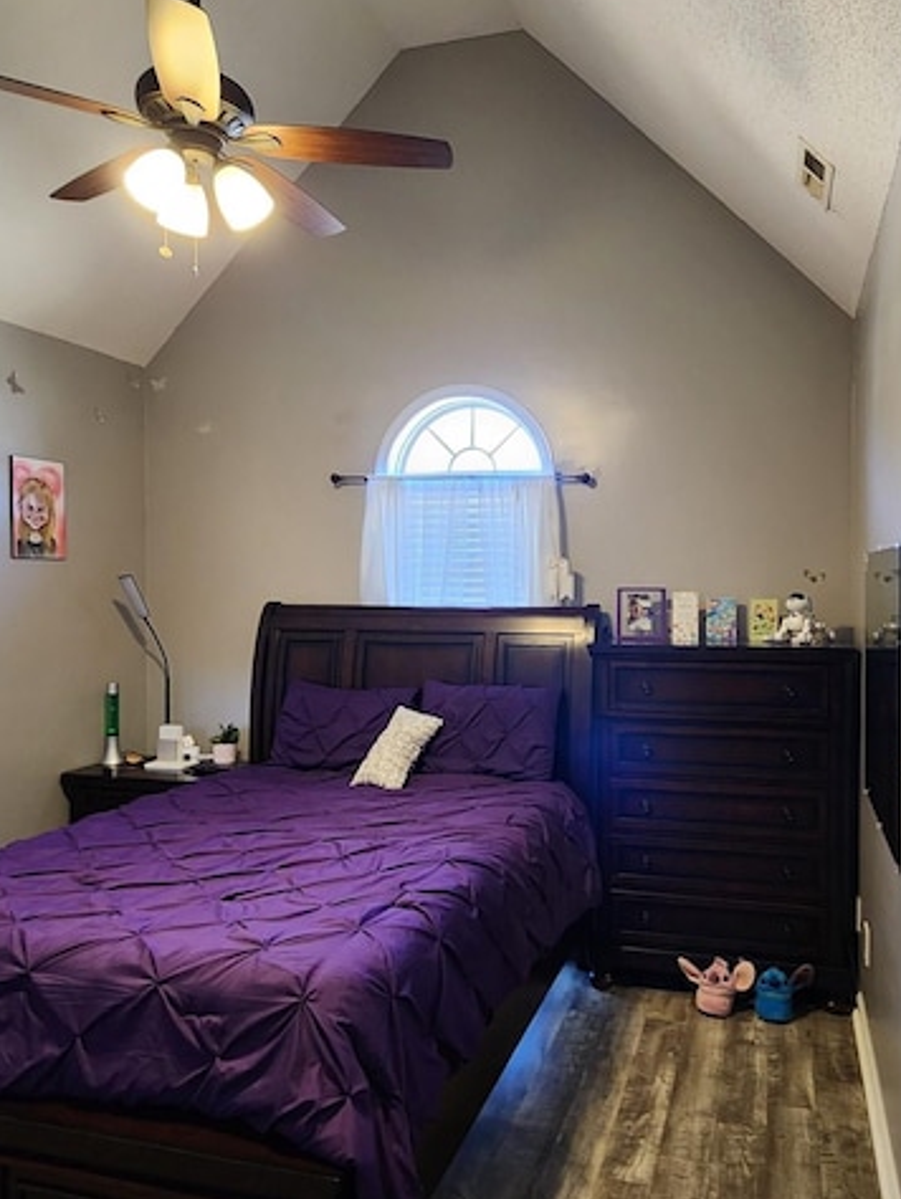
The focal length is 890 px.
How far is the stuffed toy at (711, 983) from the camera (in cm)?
318.9
